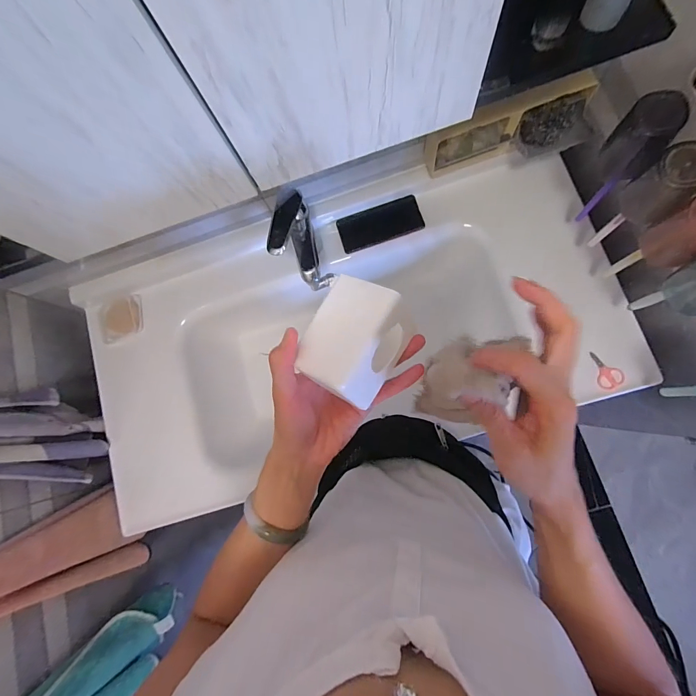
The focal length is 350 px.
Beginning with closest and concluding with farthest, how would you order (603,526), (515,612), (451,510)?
(515,612) < (451,510) < (603,526)

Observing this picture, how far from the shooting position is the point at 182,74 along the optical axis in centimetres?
25.6

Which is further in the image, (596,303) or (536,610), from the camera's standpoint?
(596,303)

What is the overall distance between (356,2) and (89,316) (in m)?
0.737

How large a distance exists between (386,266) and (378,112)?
1.216 ft

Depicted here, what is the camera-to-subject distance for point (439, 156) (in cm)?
58.2

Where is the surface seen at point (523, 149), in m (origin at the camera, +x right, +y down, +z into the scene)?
(0.286, -0.325, 0.571)

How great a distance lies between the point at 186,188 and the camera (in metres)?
0.356

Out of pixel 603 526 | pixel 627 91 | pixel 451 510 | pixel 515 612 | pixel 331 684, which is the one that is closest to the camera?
pixel 331 684

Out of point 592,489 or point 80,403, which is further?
point 592,489

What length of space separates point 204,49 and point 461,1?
193 mm

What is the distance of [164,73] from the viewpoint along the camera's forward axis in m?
0.250

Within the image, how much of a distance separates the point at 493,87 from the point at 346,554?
50.0 cm

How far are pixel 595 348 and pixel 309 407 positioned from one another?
1.836ft

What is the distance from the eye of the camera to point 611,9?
14.07 inches

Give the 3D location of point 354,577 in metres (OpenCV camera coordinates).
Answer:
(0.005, 0.173, 0.263)

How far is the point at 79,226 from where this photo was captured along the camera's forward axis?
1.192 feet

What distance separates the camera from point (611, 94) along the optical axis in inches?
21.79

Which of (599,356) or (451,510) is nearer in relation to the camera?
(451,510)

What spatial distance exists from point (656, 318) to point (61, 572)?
111.5 centimetres

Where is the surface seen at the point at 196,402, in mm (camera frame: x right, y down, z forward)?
(-308, 112, 710)

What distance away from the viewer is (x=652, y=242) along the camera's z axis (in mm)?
438

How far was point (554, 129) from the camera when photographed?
534 millimetres
